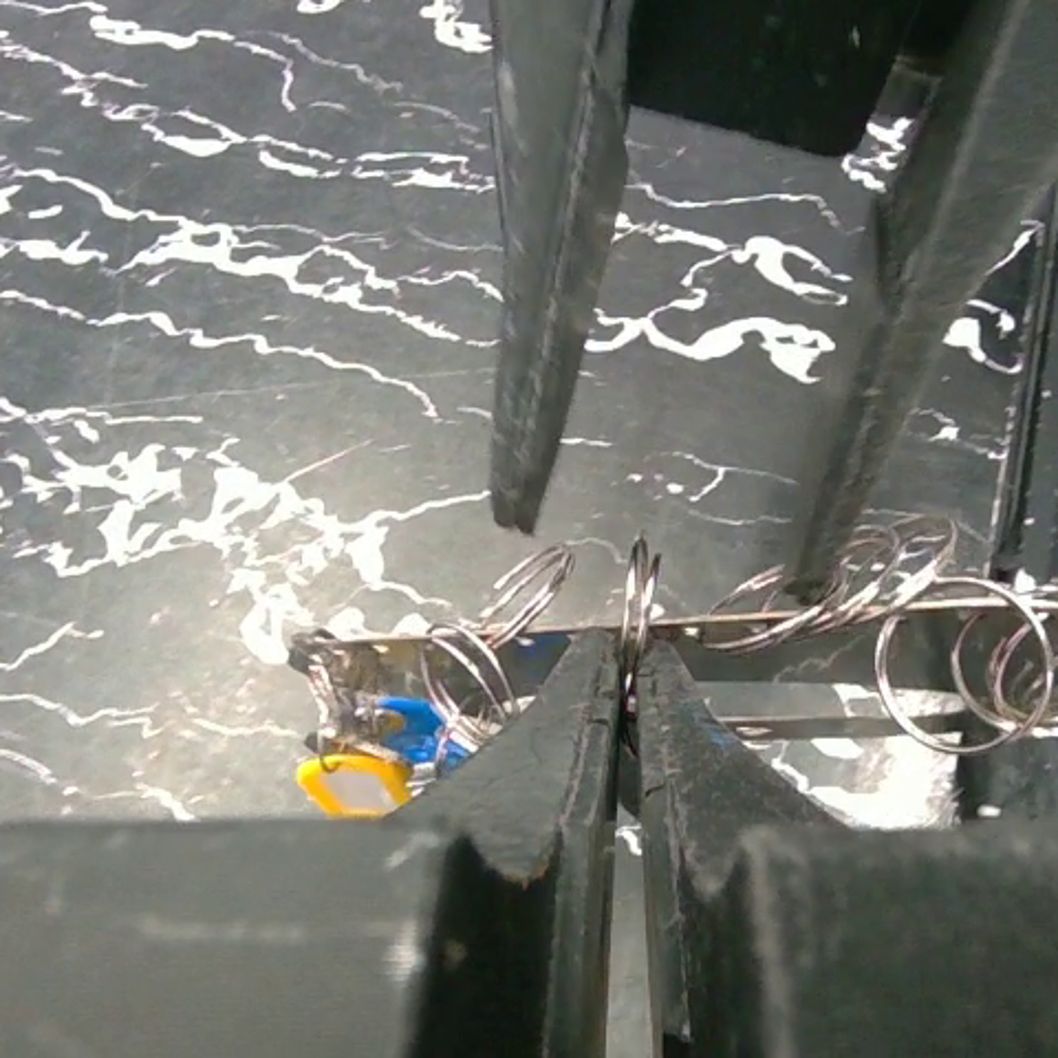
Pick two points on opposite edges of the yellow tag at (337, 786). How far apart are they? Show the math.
Actual size ≈ 3.0 cm
Edges: (300, 786), (406, 786)
Apparent size = 406 - 300 = 106 px
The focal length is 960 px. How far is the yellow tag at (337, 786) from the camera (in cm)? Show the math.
Depth = focal length × actual size / apparent size = 960 × 3.0 / 106 = 27.2 cm
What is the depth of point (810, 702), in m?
0.280
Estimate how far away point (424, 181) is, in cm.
38.1
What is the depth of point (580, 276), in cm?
11.9
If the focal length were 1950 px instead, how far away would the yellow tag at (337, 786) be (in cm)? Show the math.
Depth = focal length × actual size / apparent size = 1950 × 3.0 / 106 = 55.2 cm
